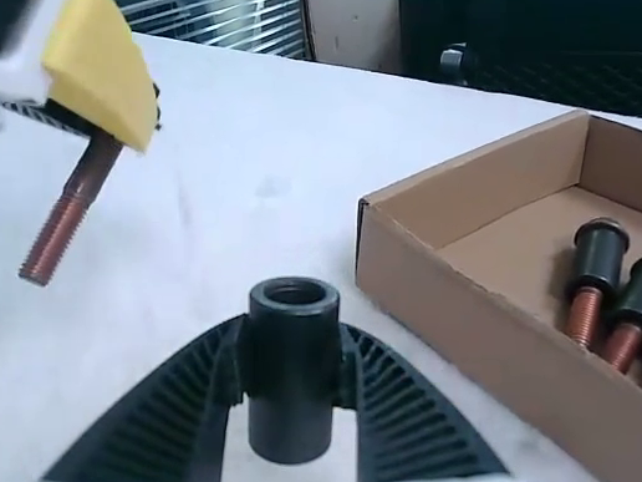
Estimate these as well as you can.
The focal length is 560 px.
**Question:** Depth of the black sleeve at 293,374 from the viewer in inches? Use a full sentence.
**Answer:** From where the picture was taken, the black sleeve at 293,374 is about 4.7 inches away.

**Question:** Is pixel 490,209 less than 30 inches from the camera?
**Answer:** Yes.

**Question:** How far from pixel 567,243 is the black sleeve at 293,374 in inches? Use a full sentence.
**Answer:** Between the black sleeve at 293,374 and pixel 567,243, the distance is 7.8 inches.

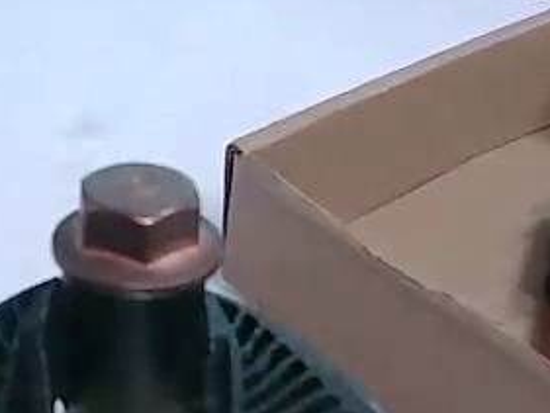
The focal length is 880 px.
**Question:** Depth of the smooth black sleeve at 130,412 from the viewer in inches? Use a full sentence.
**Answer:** From where the picture was taken, the smooth black sleeve at 130,412 is about 4.7 inches away.

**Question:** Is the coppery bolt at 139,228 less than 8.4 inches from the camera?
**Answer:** Yes.

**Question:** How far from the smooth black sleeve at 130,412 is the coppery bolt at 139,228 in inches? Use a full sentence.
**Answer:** Between the coppery bolt at 139,228 and the smooth black sleeve at 130,412, the distance is 1.1 inches.

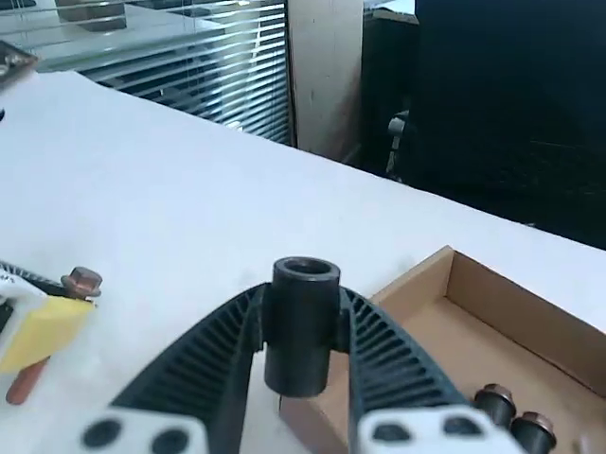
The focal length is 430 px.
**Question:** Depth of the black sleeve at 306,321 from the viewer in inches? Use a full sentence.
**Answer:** From where the picture was taken, the black sleeve at 306,321 is about 4.7 inches away.

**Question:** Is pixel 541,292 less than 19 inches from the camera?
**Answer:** Yes.

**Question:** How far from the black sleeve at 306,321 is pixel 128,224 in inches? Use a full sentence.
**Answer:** Between pixel 128,224 and the black sleeve at 306,321, the distance is 12.0 inches.

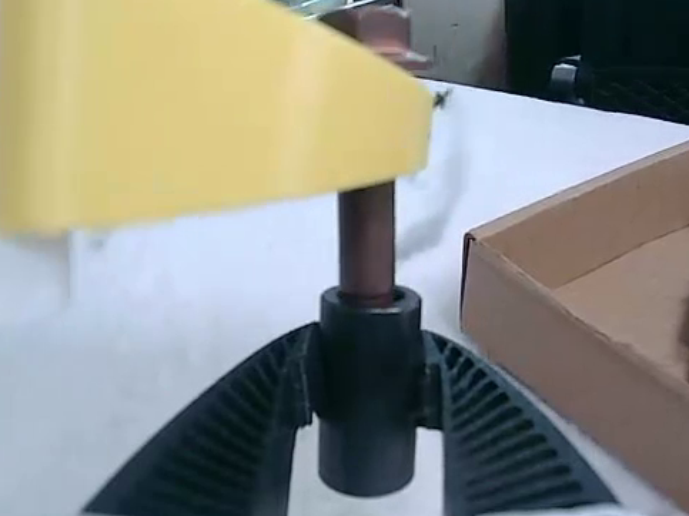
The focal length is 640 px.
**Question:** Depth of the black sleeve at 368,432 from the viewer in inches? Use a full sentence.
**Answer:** From where the picture was taken, the black sleeve at 368,432 is about 4.8 inches away.

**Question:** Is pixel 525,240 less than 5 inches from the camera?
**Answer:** No.

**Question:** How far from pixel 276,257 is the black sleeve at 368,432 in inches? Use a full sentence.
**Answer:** Between the black sleeve at 368,432 and pixel 276,257, the distance is 7.4 inches.

